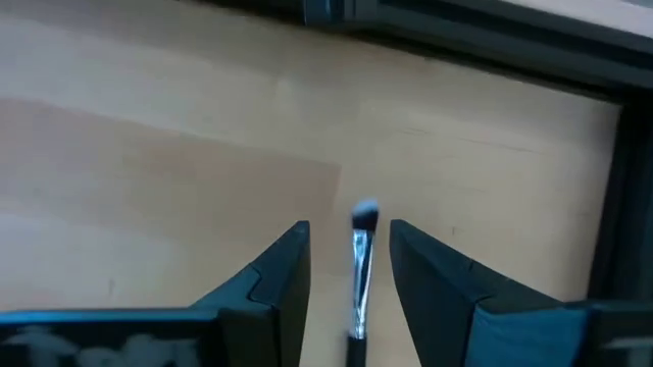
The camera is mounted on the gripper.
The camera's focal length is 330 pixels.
How far is the thin brush near (359, 274) from my fingertips? Around 40mm.
